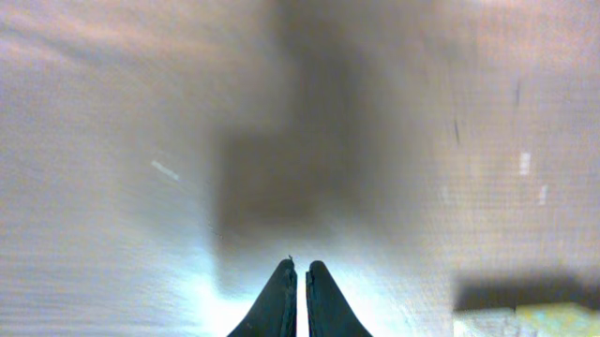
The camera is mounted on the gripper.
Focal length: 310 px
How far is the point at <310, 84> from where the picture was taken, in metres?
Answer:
0.146
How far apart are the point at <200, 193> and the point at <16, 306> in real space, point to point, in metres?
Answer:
0.093
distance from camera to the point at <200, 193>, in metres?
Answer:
0.140
